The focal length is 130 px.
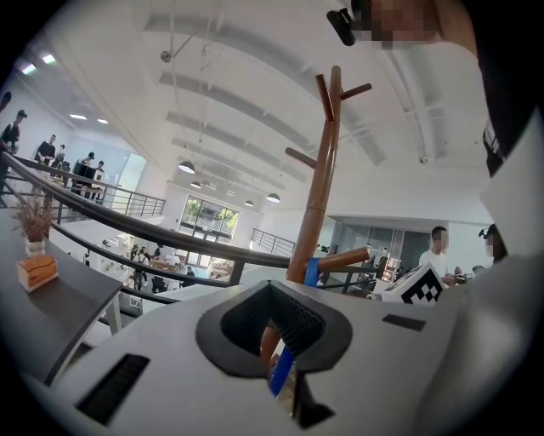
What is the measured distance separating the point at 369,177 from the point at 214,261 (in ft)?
27.889

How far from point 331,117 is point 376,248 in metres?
5.505

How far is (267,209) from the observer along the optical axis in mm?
7242

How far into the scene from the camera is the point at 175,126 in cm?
332.7

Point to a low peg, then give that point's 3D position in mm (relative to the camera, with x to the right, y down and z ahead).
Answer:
(344, 257), at (94, 50, 146)

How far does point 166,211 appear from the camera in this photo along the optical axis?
5.599 metres

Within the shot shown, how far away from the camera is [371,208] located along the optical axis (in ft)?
10.435

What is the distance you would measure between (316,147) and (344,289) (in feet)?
11.986

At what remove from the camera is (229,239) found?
7130 millimetres

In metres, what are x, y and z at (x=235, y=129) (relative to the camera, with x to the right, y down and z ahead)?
(-1.069, -2.744, 3.428)

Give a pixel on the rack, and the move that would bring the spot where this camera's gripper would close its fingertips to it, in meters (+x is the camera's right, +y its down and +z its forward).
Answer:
[320, 171], offset (0.074, -0.129, 0.085)

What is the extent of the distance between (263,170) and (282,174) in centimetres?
84.2

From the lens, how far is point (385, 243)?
3.701 meters

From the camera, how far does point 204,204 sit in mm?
6656

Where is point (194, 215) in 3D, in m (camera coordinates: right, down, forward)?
(-4.215, -0.168, 6.491)

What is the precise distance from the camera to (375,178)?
3.147 metres

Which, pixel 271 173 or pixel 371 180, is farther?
pixel 271 173

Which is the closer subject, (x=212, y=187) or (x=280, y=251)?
(x=280, y=251)

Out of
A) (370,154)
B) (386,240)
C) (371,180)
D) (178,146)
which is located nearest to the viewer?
(370,154)
